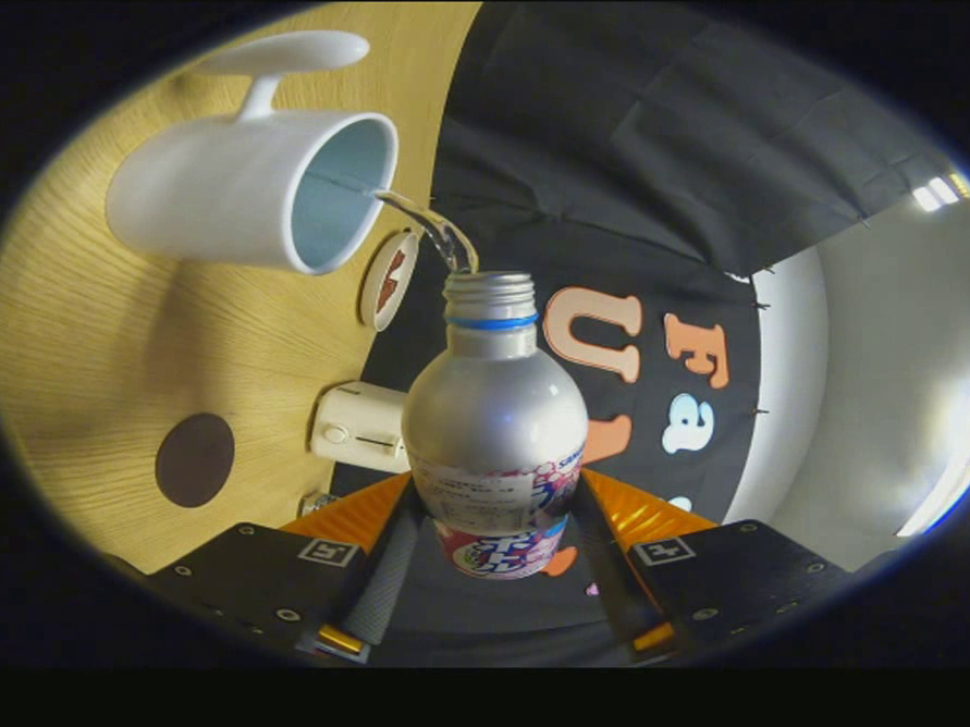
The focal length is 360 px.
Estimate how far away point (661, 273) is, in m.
0.961
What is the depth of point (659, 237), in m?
0.947
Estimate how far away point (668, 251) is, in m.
0.975
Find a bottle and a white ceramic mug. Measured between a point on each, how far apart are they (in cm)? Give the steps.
Bottle: pixel (495, 420), depth ≈ 10.1 cm
White ceramic mug: pixel (244, 189), depth ≈ 8.4 cm
Gap in the image plane ≈ 11.6 cm
Depth gap = 10.1 - 8.4 = 1.7 cm
Total distance = sqrt(gap in the image plane^2 + depth gap^2) = sqrt(11.6^2 + 1.7^2) = 11.7 cm
